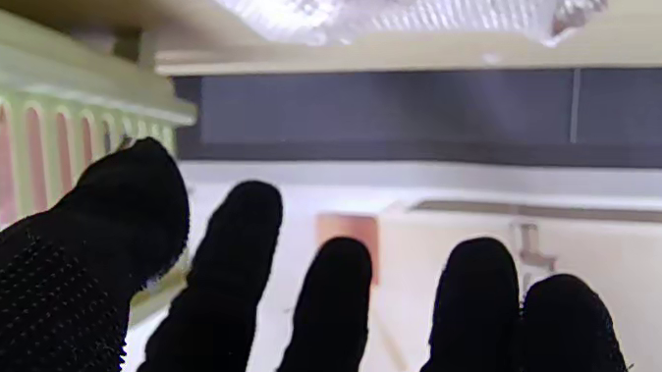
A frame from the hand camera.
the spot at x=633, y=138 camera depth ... 20.1in
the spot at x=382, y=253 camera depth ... 22.1in
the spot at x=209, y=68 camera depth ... 20.0in
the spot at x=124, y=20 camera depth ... 13.5in
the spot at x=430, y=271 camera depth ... 21.6in
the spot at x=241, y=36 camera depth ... 15.6in
